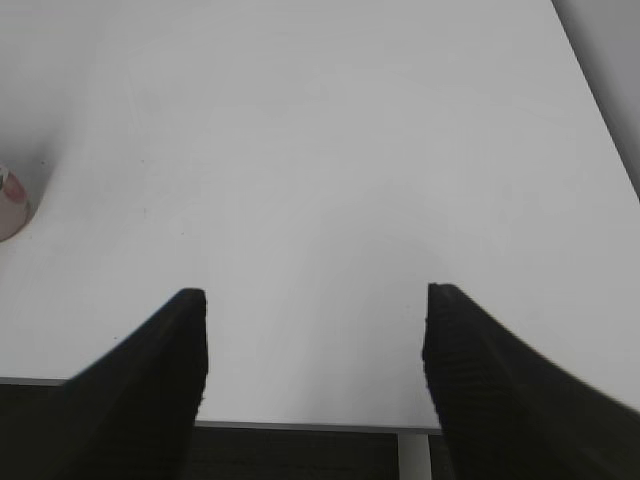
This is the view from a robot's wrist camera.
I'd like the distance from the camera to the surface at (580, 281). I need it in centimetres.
Roughly 35.9 cm.
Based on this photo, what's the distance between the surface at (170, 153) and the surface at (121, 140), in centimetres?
Around 4.9 cm.
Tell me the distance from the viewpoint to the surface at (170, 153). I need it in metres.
It's roughly 0.438 m from the lens.
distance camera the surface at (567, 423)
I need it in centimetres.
Somewhere near 6.6 cm.
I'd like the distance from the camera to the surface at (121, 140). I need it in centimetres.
I'd estimate 44.7 cm.
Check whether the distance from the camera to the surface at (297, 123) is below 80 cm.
Yes
